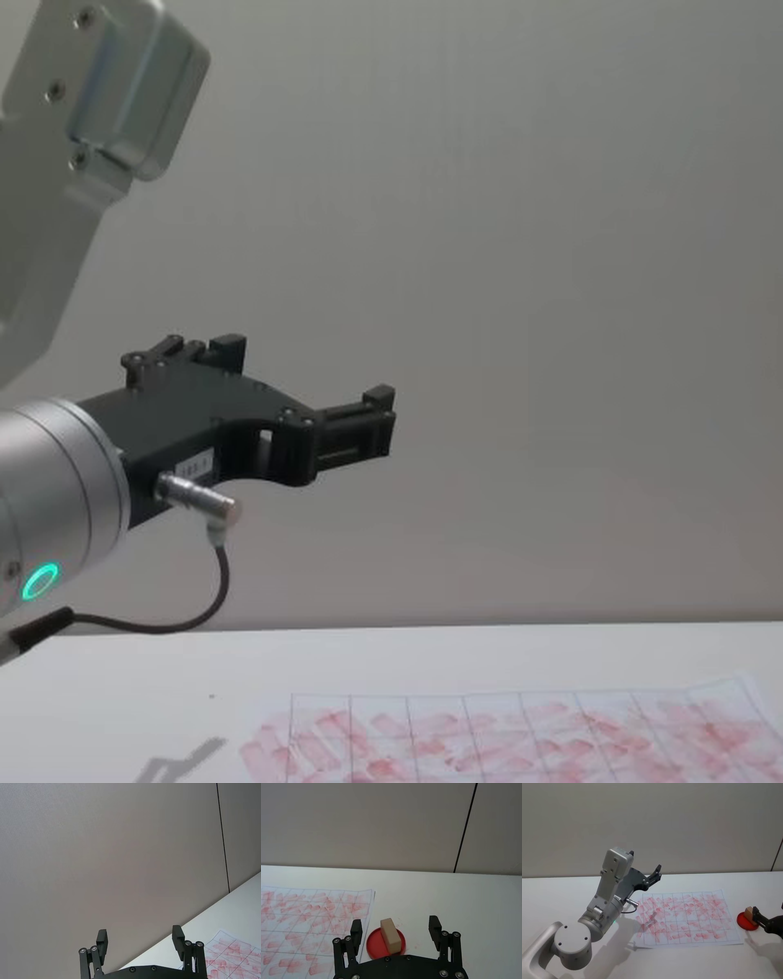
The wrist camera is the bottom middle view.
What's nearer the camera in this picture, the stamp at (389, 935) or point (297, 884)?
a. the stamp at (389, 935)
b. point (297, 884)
a
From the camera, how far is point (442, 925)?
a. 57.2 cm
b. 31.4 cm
b
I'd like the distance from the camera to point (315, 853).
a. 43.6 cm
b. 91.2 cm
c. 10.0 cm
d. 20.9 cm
a
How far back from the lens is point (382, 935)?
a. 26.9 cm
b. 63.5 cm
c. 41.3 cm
a
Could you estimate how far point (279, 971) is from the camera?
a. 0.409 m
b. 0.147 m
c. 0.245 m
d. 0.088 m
c
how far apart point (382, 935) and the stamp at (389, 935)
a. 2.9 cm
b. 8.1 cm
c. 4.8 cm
a
